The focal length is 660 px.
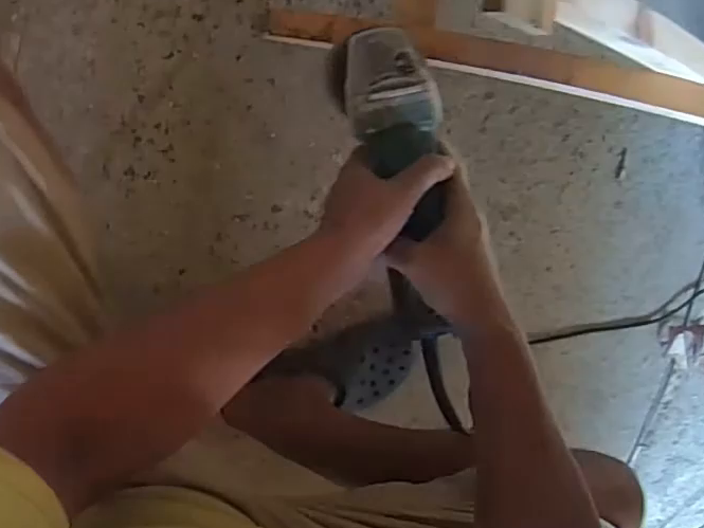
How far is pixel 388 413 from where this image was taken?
826 mm

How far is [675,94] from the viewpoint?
2.022 ft

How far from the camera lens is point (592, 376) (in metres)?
0.978

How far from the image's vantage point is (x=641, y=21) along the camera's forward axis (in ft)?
1.489

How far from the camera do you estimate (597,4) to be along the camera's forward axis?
43.4cm
